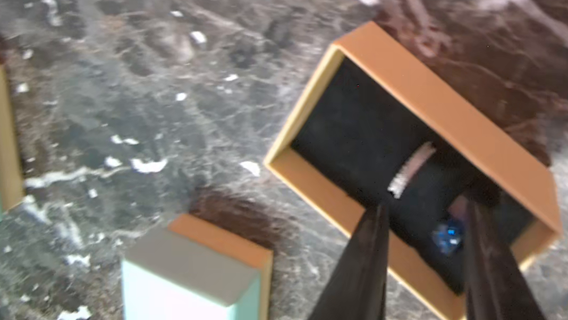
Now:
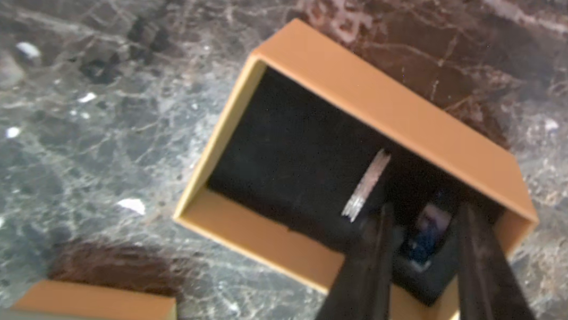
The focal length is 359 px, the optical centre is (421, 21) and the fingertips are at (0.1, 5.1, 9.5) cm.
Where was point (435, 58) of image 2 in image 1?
[504, 80]
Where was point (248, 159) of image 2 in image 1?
[322, 129]
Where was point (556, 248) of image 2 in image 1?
out of view
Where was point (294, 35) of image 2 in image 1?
[367, 33]
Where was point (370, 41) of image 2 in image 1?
[447, 58]
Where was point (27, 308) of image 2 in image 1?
[173, 230]
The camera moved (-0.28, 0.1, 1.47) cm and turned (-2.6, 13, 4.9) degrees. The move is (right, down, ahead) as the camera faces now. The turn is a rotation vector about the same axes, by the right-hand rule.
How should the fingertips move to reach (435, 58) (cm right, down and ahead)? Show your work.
In image 1: (504, 80)
Lens distortion: small
Corrected for the turn = (504, 80) rotated by (2.6, -13, -4.9) degrees = (425, 58)
Shift in x = 425 − 435 = -10 px
Pixels from centre = 425 − 421 = 4 px
Depth = (focal length × move right − pixels from centre × move ahead) / shift = (359 × (-0.28) − 4 × 1.47) / (-10) = (-100.52 − 5.88) / (-10) = -106.4 / (-10) = 10.6 cm
Right of the camera = (x − centre x) × depth / focal length = (435 − 421) × 10.6 / 359 = 0.4 cm
Down from the camera = (y − centre y) × depth / focal length = (58 − 21) × 10.6 / 359 = 1.1 cm
From the fingertips = (right, down, depth) − fingertips = (0.4, 1.1, 10.6) − (0.1, 5.1, 9.5) = (0.3, -4.0, 1.1) cm
Is that point where the fingertips would close? no
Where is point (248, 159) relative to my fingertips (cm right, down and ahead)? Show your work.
In image 1: (322, 129)
Lens distortion: small, but non-square pixels can throw off triangulation
Depth by eye ≈ 9.6 cm
Right of the camera ≈ -4.7 cm
Down from the camera ≈ 3.4 cm
From the fingertips = (right, down, depth) − fingertips = (-4.7, 3.4, 9.6) − (0.1, 5.1, 9.5) = (-4.8, -1.7, 0.1) cm
Is that point where the fingertips would close? maybe
